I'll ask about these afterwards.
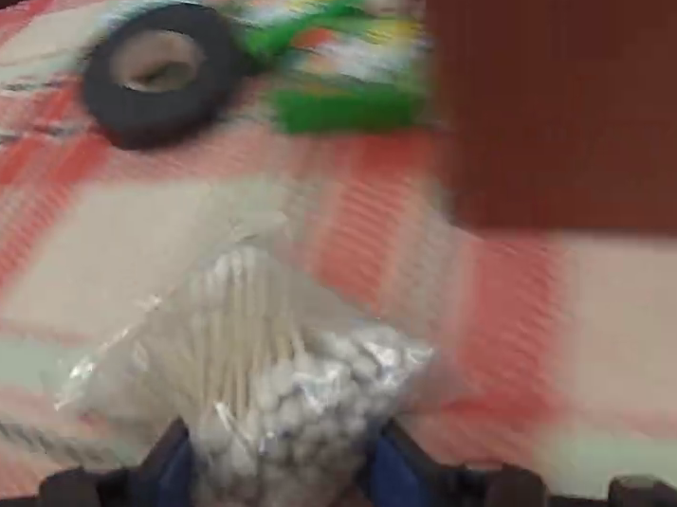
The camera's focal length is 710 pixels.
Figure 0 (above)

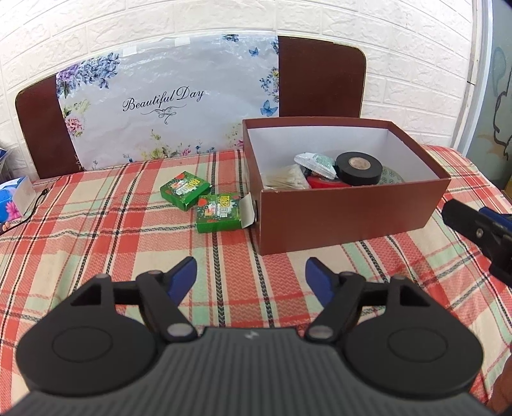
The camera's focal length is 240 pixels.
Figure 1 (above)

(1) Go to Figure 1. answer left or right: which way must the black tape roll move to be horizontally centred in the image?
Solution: left
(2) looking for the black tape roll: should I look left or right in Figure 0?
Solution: left
